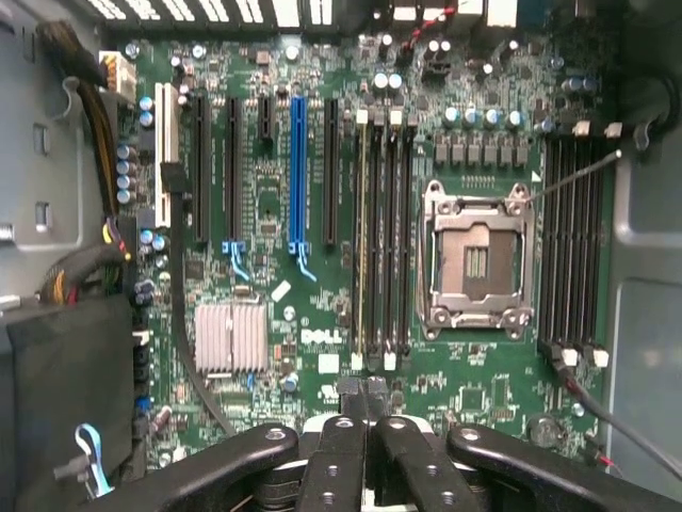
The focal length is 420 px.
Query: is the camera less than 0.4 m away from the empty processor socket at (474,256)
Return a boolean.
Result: True
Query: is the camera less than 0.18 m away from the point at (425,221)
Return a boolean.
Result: False
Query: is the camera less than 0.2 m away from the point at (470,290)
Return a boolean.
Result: False
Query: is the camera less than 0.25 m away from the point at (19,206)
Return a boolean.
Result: True
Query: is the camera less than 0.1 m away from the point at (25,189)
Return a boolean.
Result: False
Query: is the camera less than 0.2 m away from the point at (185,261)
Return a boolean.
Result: False
